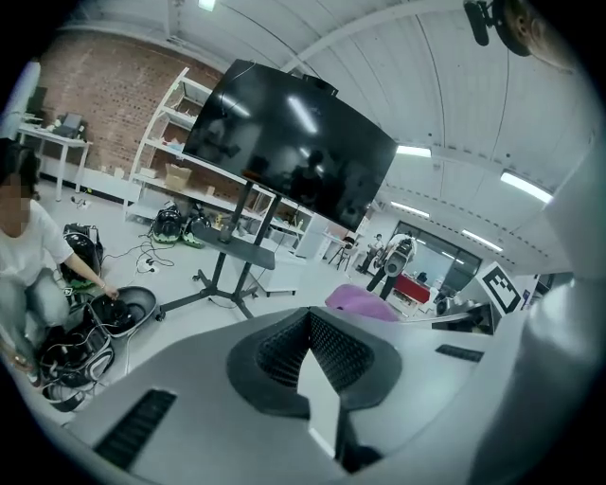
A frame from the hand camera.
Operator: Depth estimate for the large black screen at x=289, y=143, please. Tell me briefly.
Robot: Around 0.72 metres.
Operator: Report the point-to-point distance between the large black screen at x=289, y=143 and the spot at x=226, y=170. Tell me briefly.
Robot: Approximately 0.39 metres.
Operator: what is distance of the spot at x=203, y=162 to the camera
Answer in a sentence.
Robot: It's about 1.41 metres away.
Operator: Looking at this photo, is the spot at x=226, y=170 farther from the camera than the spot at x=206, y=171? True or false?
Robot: False
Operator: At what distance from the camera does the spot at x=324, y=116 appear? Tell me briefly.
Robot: Estimated at 0.69 metres.
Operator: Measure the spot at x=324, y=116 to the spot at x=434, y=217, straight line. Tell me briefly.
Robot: Close to 5.18 metres.
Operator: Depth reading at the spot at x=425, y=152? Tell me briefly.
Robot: 1.42 metres, roughly.
